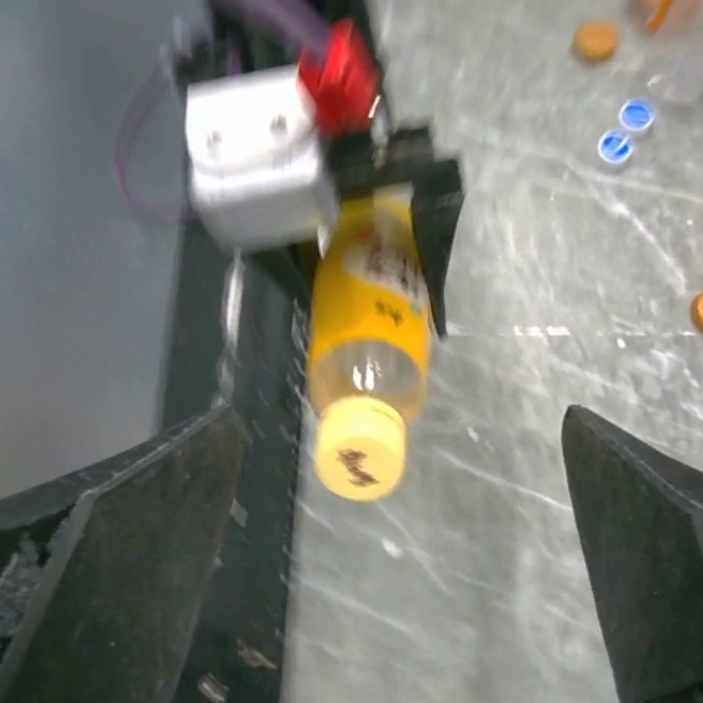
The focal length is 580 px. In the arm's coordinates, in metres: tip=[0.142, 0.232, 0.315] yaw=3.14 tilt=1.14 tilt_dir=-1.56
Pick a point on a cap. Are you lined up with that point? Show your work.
Cap: at (362, 432)
Going straight down, the gripper lands at: (409, 439)
Offset right in the image ≈ -0.014 m
Offset up in the image ≈ 0.001 m
Image right, in the arm's axes = (cos(yaw), sin(yaw)) = (cos(3.14), sin(3.14)) = (-1.000, 0.002)
Image up, in the arm's axes = (-sin(yaw), cos(yaw)) = (-0.002, -1.000)
Move = offset right · image right + offset up · image up = -0.014 · (-1.000, 0.002) + 0.001 · (-0.002, -1.000) = (0.014, -0.001) m
New position = tip + move = (0.142, 0.232) + (0.014, -0.001) = (0.156, 0.231) m
Length of the move = √(0.014² + (-0.001)²) = 0.014 m
Lined up (within 0.02 m)? 0.014 < 0.02, so yes
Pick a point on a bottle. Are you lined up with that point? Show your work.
Bottle: at (369, 347)
Going straight down, the gripper lands at: (409, 439)
Offset right in the image ≈ -0.016 m
Offset up in the image ≈ 0.036 m
Image right, in the arm's axes = (cos(yaw), sin(yaw)) = (cos(3.14), sin(3.14)) = (-1.000, 0.002)
Image up, in the arm's axes = (-sin(yaw), cos(yaw)) = (-0.002, -1.000)
Move = offset right · image right + offset up · image up = -0.016 · (-1.000, 0.002) + 0.036 · (-0.002, -1.000) = (0.016, -0.036) m
New position = tip + move = (0.142, 0.232) + (0.016, -0.036) = (0.158, 0.196) m
Length of the move = √(0.016² + (-0.036)²) = 0.039 m
Lined up (within 0.02 m)? 0.039 ≥ 0.02, so no
